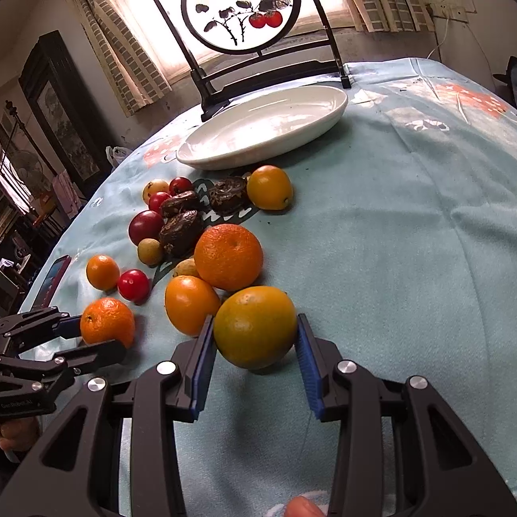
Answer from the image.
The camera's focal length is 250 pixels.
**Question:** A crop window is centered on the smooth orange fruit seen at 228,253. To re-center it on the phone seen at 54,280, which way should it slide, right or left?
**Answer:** left

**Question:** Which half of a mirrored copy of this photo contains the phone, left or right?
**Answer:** right

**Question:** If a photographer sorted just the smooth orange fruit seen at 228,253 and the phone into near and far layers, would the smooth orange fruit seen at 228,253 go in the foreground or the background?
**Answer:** the foreground

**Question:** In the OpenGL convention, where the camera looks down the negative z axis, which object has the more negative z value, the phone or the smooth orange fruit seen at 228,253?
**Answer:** the phone

